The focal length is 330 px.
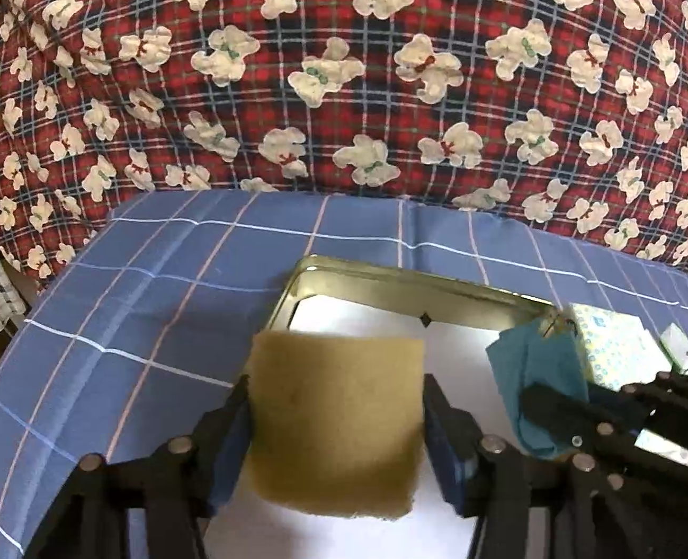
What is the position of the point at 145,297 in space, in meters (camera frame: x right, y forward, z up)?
(-0.177, 0.251, -0.014)

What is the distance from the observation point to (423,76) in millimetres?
276

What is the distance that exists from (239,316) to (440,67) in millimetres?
303

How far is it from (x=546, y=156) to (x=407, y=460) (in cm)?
38.8

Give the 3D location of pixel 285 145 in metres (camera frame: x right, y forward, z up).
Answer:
(-0.067, 0.352, 0.157)

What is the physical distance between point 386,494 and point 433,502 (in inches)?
3.45

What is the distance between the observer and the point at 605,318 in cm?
19.3

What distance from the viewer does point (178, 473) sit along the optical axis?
0.059 m

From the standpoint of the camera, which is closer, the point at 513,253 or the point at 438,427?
the point at 438,427

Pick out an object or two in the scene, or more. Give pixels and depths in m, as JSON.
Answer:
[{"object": "dotted tissue pack", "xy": [610, 351], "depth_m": 0.169}, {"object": "white-lined gold tray", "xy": [399, 284], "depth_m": 0.229}, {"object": "teal cloth", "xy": [542, 366], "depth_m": 0.123}, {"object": "red bear-print blanket", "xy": [346, 70], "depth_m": 0.279}, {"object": "blue checked cloth", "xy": [134, 308], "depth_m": 0.240}]

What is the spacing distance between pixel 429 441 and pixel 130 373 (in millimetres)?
212

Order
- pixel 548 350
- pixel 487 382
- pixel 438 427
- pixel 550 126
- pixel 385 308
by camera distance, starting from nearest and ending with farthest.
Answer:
pixel 438 427
pixel 548 350
pixel 487 382
pixel 385 308
pixel 550 126

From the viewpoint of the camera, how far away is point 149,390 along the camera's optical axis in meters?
0.186

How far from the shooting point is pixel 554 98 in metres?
0.266

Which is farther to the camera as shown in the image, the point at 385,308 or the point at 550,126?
the point at 550,126

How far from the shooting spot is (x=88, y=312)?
0.229 meters

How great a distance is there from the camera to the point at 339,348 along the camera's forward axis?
3.90 inches

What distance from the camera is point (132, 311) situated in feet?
0.777
